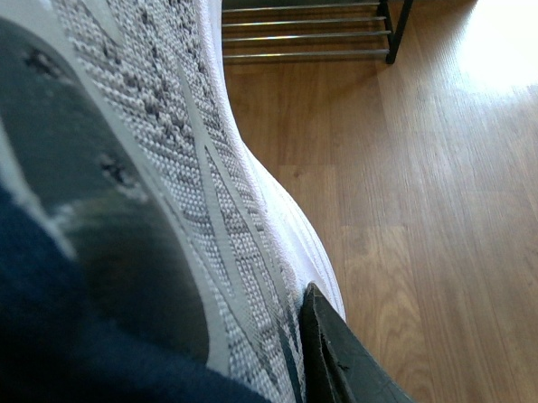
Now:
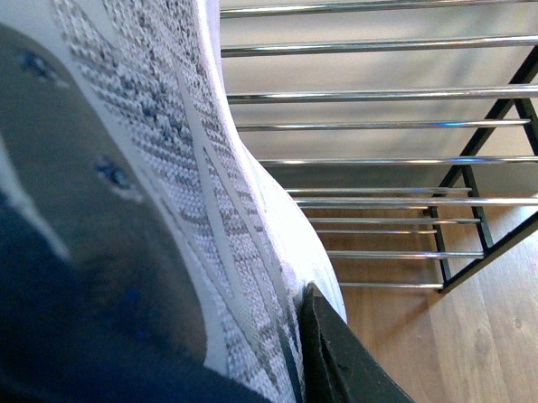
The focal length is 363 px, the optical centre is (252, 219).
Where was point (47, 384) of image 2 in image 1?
on the gripper
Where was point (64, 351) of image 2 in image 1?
on the gripper
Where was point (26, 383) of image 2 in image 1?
on the gripper
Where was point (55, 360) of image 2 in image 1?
on the gripper
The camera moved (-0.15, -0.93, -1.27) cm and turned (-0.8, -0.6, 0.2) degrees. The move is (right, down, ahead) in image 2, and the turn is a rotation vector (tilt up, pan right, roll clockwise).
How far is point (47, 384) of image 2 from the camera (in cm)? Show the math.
Match in image 1: it moves with the camera, so can't triangulate
Depth by eye ≈ 4.3 cm
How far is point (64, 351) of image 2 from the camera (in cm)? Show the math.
Match in image 1: it moves with the camera, so can't triangulate
Depth by eye ≈ 4.4 cm
